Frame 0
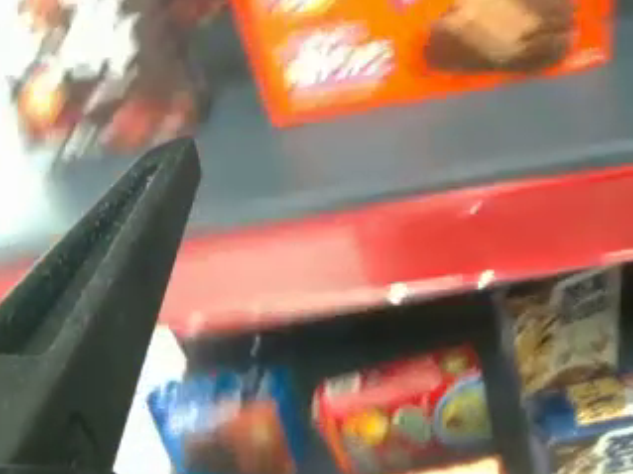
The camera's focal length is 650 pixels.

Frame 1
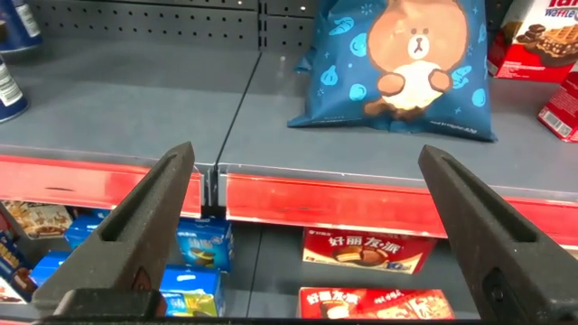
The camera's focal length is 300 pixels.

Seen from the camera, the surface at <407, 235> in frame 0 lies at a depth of two hundred seventy-nine millimetres.
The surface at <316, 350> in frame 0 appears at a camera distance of seven hundred nine millimetres.
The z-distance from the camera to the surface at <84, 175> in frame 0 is three hundred fifty-seven millimetres.
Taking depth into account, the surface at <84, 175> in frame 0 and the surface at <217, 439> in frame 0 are three hundred eighty millimetres apart.
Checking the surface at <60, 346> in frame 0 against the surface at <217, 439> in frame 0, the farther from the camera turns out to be the surface at <217, 439> in frame 0.
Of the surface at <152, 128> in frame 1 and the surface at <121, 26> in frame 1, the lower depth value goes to the surface at <152, 128> in frame 1.
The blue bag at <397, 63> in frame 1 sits two hundred eighty millimetres from the camera.
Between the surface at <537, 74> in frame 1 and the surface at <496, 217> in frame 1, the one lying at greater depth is the surface at <537, 74> in frame 1.
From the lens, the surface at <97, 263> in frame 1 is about sixty-eight millimetres away.
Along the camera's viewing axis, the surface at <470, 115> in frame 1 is two hundred eighty-six millimetres out.
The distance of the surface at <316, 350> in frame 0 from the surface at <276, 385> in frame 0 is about seventy-seven millimetres.
